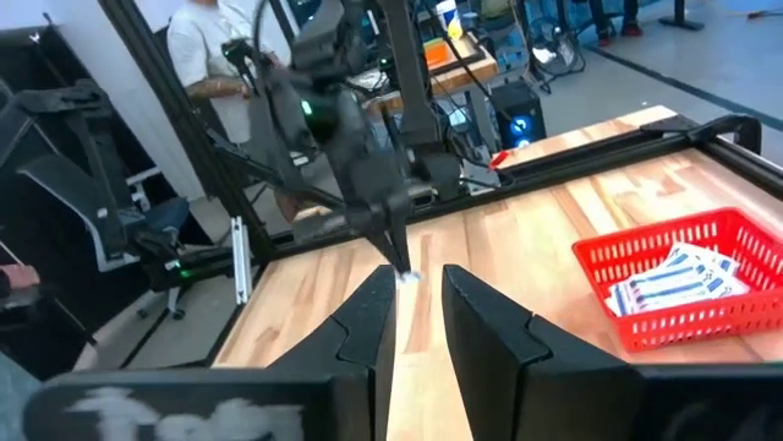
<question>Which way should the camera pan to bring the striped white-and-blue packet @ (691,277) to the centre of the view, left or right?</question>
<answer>Right</answer>
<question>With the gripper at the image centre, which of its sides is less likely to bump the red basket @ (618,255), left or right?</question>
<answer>Left</answer>
